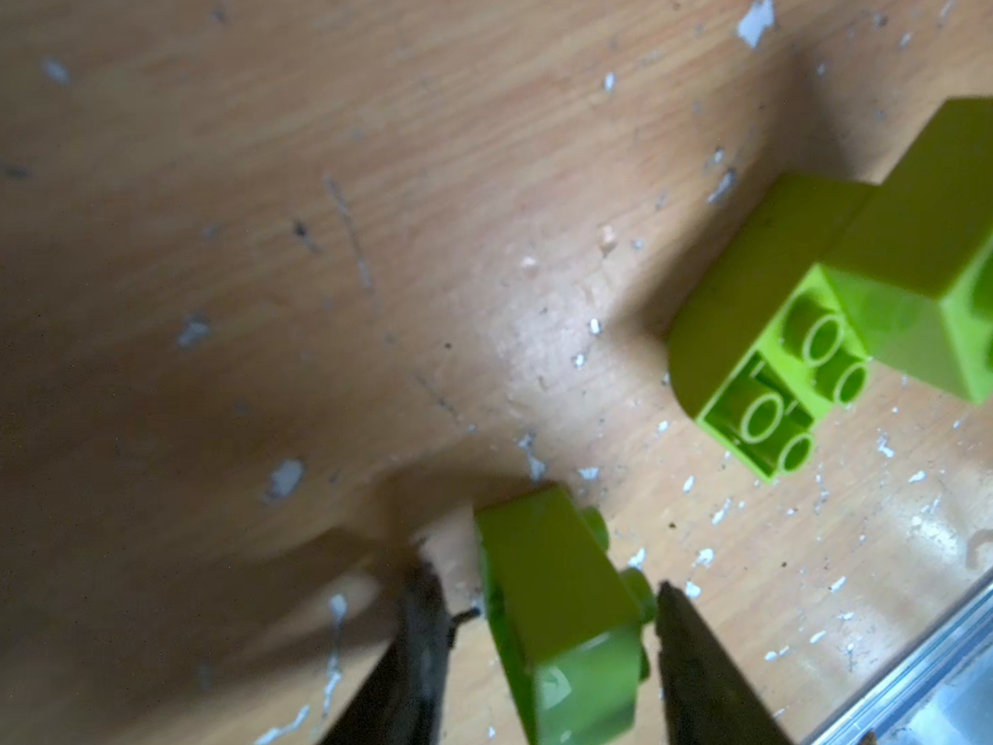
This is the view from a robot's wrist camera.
Would the claim 'the lime green studded plastic brick near (766,353) sits to the left of the lime green lego brick near (979,239) from the camera's view' be accurate?
a. yes b. no
Answer:
a
If someone at the camera is told to take the leftmost of the two, which do they pick, the lime green lego brick near (979,239) or the lime green studded plastic brick near (766,353)?
a. the lime green studded plastic brick b. the lime green lego brick
Answer:
a
